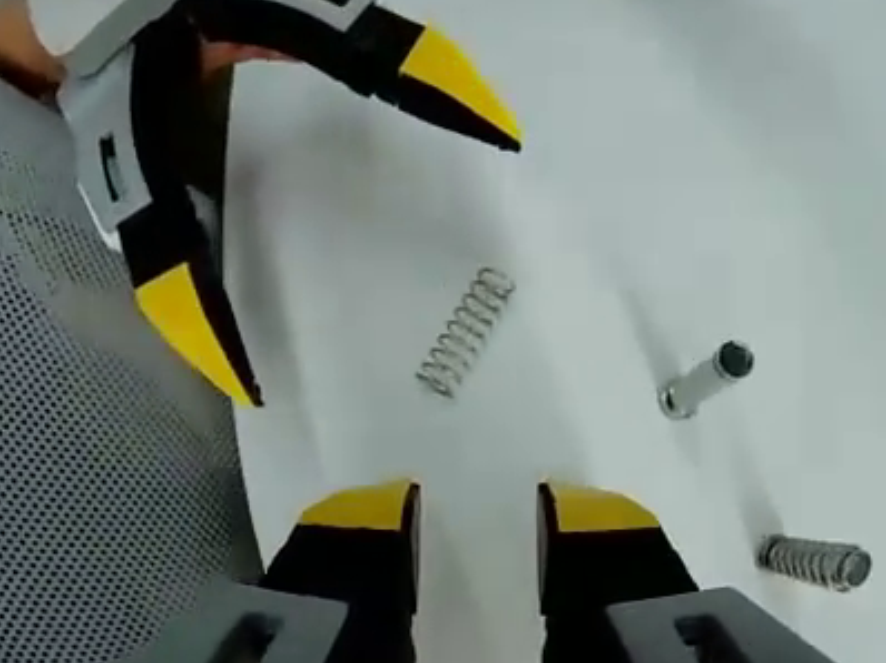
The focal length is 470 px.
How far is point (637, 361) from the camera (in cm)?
17.1
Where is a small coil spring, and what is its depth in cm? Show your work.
Position in the image: (468, 332)
Endpoints: (432, 388), (502, 272)
Size in the image = sqrt((502 - 432)^2 + (388 - 272)^2) = 135 px
Physical size: about 5.5 cm
Distance = focal length * physical size / size in the image = 470 * 5.5 / 135 = 19.1 cm
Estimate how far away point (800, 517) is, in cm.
13.2
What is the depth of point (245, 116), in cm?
26.7
